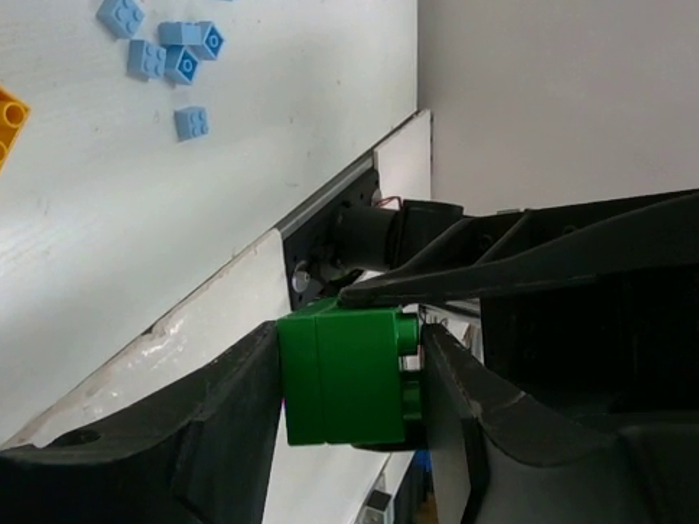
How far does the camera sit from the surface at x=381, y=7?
22.7 inches
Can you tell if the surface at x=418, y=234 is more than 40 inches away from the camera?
No
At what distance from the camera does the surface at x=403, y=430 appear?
5.6 inches
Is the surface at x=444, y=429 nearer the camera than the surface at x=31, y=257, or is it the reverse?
The surface at x=444, y=429
